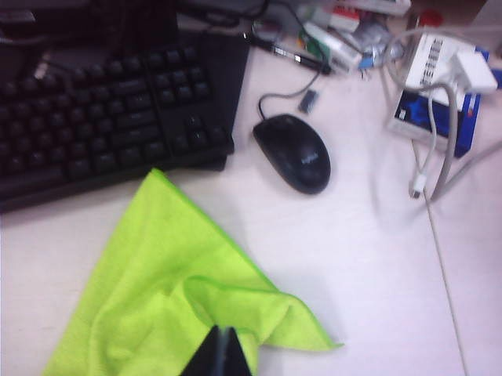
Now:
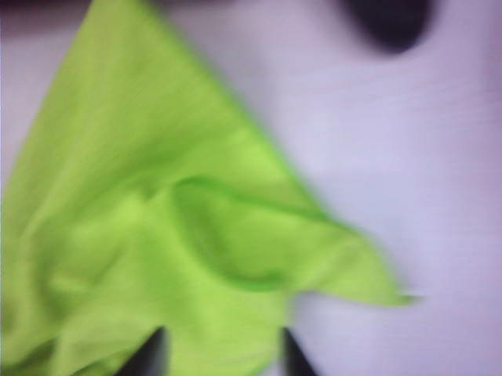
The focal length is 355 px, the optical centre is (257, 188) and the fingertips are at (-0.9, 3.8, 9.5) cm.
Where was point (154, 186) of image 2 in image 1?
[173, 285]
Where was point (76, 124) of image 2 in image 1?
[129, 251]
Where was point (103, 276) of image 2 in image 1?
[142, 343]
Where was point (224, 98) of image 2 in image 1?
[214, 227]
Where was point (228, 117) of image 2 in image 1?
[217, 238]
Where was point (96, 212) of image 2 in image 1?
[138, 305]
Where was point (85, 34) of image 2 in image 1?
[138, 199]
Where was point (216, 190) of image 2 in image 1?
[211, 282]
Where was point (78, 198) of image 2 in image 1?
[128, 296]
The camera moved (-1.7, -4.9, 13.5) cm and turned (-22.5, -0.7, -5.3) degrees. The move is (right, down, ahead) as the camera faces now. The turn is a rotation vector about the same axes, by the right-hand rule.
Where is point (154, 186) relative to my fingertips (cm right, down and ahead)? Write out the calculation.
Match in image 1: (173, 285)
Lens distortion: small
Corrected for the turn = (173, 285) rotated by (22.5, 0.7, 5.3) degrees = (178, 135)
Disparity in y = 135 - 186 = -51 px
Pixels from centre = 135 - 188 = -53 px
Depth = (focal length · move down - pixels from centre · move ahead) / disparity = (355 · (-4.9) - (-53) · 13.5) / (-51) = (-1739.5 - (-715.5)) / (-51) = -1024 / (-51) = 20.1 cm
Right of the camera = (x - centre x) · depth / focal length = (154 - 257) · 20.1 / 355 = -5.8 cm
Down from the camera = (y - centre y) · depth / focal length = (186 - 188) · 20.1 / 355 = -0.1 cm
From the fingertips = (right, down, depth) - fingertips = (-5.8, -0.1, 20.1) - (-0.9, 3.8, 9.5) = (-4.9, -3.9, 10.6) cm
Between the fingers? no
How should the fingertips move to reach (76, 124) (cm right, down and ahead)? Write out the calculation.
Match in image 1: (129, 251)
Lens distortion: small
Corrected for the turn = (129, 251) rotated by (22.5, 0.7, 5.3) degrees = (133, 98)
Disparity in x = 133 - 76 = 57 px
Pixels from centre = 133 - 257 = -124 px
Depth = (focal length · move right - pixels from centre · move ahead) / disparity = (355 · (-1.7) - (-124) · 13.5) / 57 = (-603.5 - (-1674)) / 57 = 1070.5 / 57 = 18.8 cm
Right of the camera = (x - centre x) · depth / focal length = (76 - 257) · 18.8 / 355 = -9.6 cm
Down from the camera = (y - centre y) · depth / focal length = (124 - 188) · 18.8 / 355 = -3.4 cm
From the fingertips = (right, down, depth) - fingertips = (-9.6, -3.4, 18.8) - (-0.9, 3.8, 9.5) = (-8.7, -7.2, 9.3) cm
Between the fingers? no
